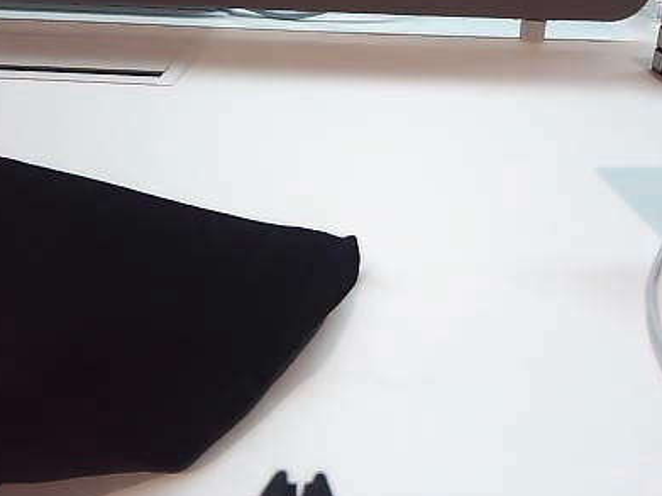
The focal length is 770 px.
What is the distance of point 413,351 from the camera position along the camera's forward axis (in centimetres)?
34.7

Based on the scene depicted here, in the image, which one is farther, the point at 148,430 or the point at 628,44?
the point at 628,44

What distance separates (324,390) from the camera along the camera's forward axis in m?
0.33

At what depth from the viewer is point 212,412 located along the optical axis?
30.7 cm

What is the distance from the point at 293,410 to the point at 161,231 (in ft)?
0.46

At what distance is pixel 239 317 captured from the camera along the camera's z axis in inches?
13.72

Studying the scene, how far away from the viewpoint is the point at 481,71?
650 mm

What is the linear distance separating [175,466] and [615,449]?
167 millimetres

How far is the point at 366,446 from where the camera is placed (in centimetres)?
30.1

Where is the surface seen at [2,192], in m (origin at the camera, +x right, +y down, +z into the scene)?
(-0.185, -0.032, 0.447)

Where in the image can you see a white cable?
[656,312]

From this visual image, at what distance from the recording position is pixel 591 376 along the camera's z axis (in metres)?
0.33

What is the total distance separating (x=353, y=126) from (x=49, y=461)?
333 millimetres

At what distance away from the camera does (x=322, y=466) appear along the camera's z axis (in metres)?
0.29

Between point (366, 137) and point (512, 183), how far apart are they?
112 mm

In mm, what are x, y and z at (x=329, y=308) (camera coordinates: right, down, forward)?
(-1, 29, 364)

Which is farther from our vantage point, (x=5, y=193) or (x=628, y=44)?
(x=628, y=44)
